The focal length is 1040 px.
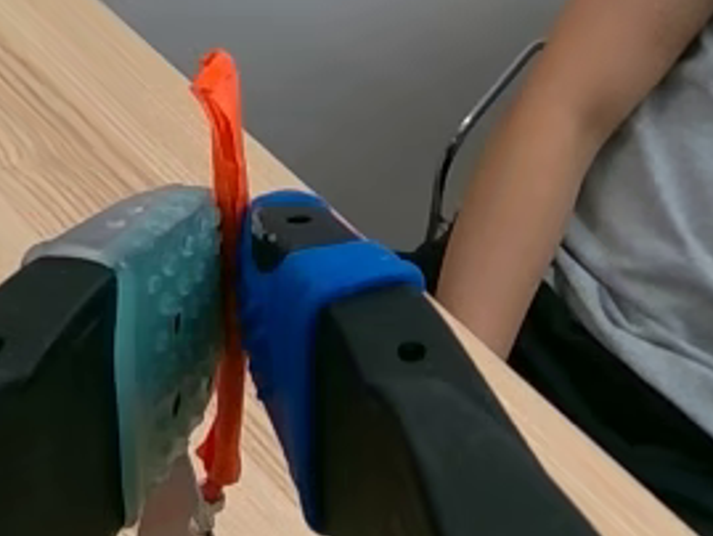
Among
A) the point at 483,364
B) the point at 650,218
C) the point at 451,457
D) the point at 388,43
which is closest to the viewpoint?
the point at 451,457

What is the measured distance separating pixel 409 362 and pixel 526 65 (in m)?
0.92

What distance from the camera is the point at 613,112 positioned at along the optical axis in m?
0.78

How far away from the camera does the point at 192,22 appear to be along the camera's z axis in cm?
101.9

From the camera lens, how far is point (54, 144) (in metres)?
0.57

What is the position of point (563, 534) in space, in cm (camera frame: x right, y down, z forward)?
(1.4, 1.7, 7.0)

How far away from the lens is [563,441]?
0.55 metres

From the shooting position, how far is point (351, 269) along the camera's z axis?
103 mm

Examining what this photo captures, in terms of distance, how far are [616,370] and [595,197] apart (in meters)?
0.14

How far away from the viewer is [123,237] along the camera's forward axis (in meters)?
0.11

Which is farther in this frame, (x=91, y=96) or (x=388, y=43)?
(x=388, y=43)

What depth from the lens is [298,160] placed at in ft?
3.81

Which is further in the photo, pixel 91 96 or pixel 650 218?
pixel 650 218

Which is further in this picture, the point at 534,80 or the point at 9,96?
the point at 534,80

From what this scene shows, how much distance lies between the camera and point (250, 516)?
18.25 inches

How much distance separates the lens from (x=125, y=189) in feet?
1.86

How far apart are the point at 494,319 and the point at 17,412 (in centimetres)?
70.1

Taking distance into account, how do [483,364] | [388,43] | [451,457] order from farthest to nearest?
[388,43] > [483,364] > [451,457]

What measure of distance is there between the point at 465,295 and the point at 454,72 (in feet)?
1.26

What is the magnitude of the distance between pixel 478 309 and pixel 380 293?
0.67m

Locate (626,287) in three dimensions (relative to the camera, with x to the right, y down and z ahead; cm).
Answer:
(20.1, 1.4, 78.4)

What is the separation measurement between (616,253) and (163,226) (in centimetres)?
71.3

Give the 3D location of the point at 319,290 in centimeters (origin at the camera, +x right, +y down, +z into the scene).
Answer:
(-0.4, 0.2, 10.0)
